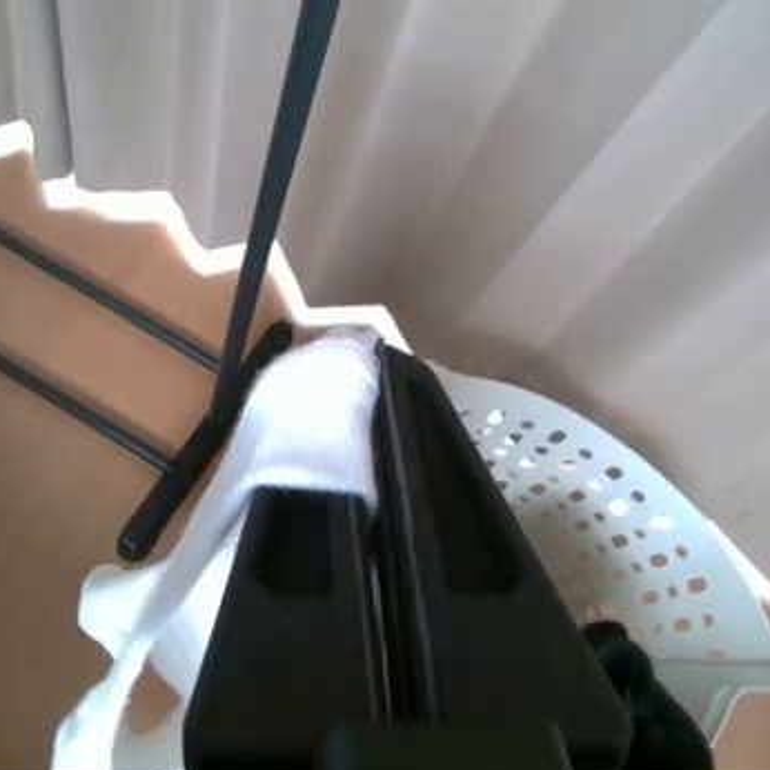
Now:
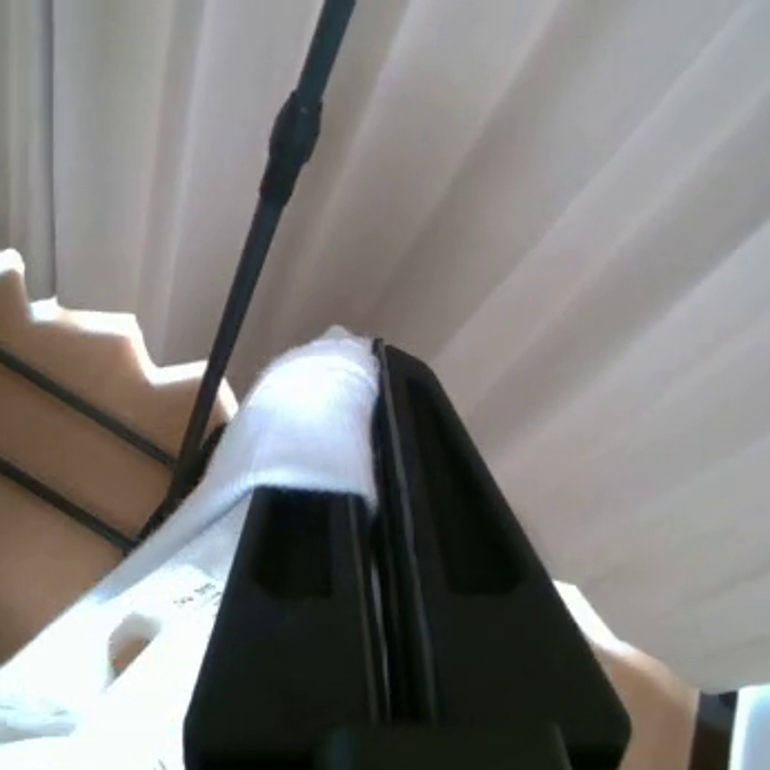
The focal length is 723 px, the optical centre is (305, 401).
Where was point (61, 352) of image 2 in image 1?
[84, 237]
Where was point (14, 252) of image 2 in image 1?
[24, 124]
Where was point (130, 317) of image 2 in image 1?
[165, 195]
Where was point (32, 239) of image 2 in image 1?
[39, 90]
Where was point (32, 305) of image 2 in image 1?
[45, 186]
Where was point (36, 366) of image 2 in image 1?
[54, 256]
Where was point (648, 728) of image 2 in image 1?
out of view
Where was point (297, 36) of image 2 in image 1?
out of view
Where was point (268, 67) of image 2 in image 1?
out of view
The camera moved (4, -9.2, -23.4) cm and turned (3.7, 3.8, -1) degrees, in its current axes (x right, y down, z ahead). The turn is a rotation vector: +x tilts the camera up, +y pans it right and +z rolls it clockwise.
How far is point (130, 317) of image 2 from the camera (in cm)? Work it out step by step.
Same point in image 1: (165, 195)
Lens distortion: small
Without the rotation = (165, 195) rotated by (-3.7, -3.8, 1) degrees = (120, 239)
Disparity in y = 239 − 317 = -78 px
Pixels from centre = 239 − 401 = -162 px
Depth = (focal length × move down − pixels from centre × move ahead) ÷ disparity = (723 × (-9.2) − (-162) × (-23.4)) ÷ (-78) = (-6651.6 − 3790.8) ÷ (-78) = -10442.4 ÷ (-78) = 133.9 cm
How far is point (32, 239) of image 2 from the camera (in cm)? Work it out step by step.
Same point in image 1: (39, 90)
Lens distortion: small
Without the rotation = (39, 90) rotated by (-3.7, -3.8, 1) degrees = (-4, 132)
Disparity in y = 132 − 239 = -107 px
Pixels from centre = 132 − 401 = -269 px
Depth = (focal length × move down − pixels from centre × move ahead) ÷ disparity = (723 × (-9.2) − (-269) × (-23.4)) ÷ (-107) = (-6651.6 − 6294.6) ÷ (-107) = -12946.2 ÷ (-107) = 121.0 cm
